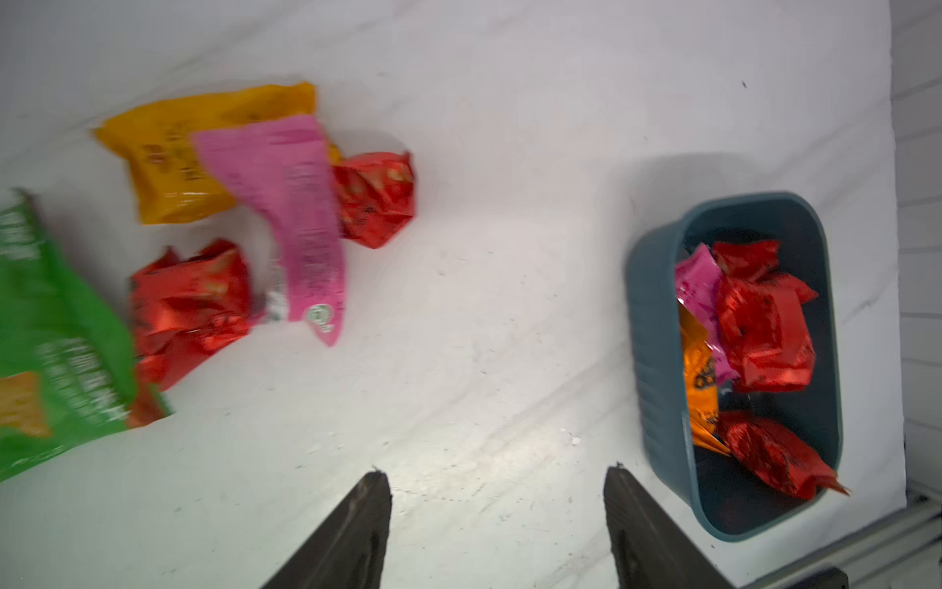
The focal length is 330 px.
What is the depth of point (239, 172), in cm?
16.1
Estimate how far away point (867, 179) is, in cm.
36.6
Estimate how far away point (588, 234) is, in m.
0.273
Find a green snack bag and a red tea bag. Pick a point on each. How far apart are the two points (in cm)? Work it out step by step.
Green snack bag: pixel (96, 403), depth: about 16.9 cm
Red tea bag: pixel (770, 450), depth: about 25.8 cm
Difference across the image: about 42.9 cm
Depth difference = 25.8 - 16.9 = 8.9 cm
Straight-line distance = sqrt(difference across the image^2 + depth difference^2) = sqrt(42.9^2 + 8.9^2) = 43.8 cm
